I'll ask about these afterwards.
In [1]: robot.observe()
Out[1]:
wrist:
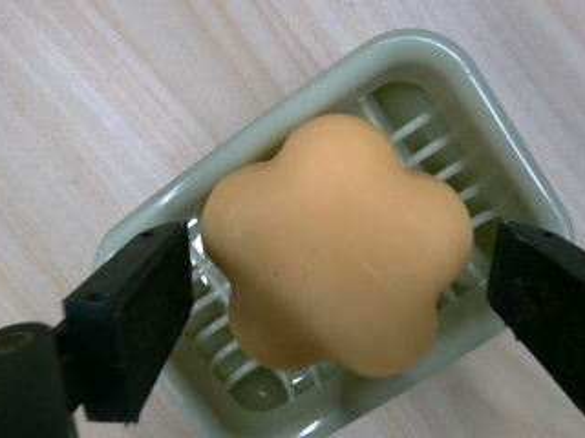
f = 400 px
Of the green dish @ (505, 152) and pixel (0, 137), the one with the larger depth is pixel (0, 137).
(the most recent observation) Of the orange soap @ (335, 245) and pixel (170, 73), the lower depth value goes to the orange soap @ (335, 245).
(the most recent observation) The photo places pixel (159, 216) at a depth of 10.8 cm.
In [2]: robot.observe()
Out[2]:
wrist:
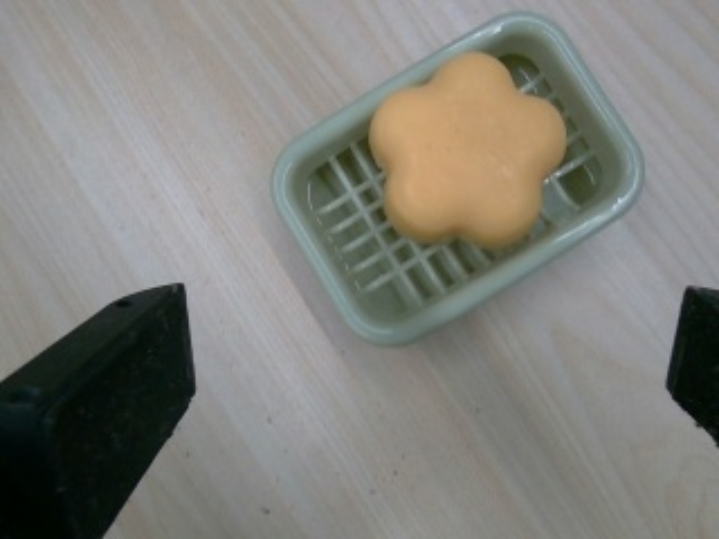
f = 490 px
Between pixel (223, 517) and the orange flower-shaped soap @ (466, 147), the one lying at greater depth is pixel (223, 517).
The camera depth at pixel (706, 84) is 19.5 cm.
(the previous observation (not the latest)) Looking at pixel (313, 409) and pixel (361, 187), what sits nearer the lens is pixel (361, 187).
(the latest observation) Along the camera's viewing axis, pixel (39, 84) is 22.3 cm out.
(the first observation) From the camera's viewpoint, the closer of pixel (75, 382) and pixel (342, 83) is pixel (75, 382).
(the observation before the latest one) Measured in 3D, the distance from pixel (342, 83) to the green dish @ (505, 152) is 4.7 cm.
